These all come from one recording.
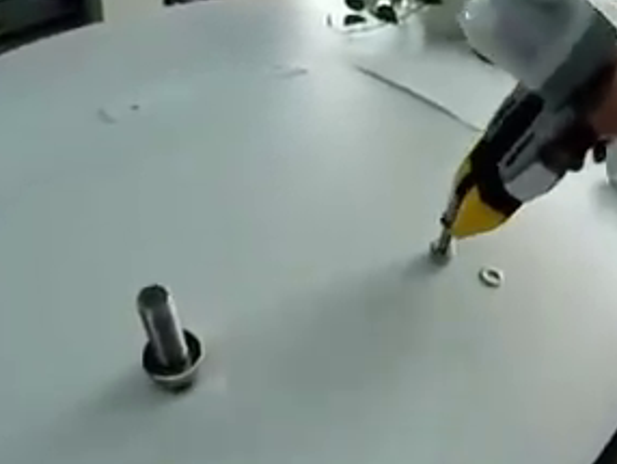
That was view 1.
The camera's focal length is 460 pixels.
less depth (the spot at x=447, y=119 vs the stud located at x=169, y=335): the stud located at x=169, y=335
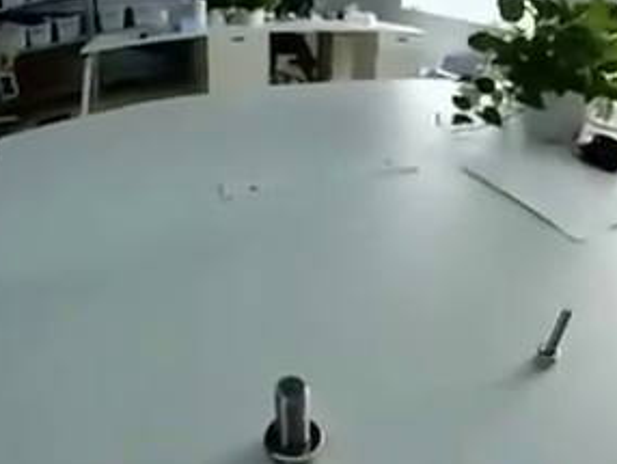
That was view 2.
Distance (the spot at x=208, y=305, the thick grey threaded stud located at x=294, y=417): 7.2 inches
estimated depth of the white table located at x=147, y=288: 16.8 inches
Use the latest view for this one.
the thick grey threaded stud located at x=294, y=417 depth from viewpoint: 9.7 inches
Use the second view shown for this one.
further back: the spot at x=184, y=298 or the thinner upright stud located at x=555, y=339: the spot at x=184, y=298
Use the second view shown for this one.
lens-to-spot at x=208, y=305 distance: 15.9 inches
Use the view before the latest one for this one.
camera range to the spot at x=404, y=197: 16.3 inches
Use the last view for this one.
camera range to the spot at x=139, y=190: 24.4 inches
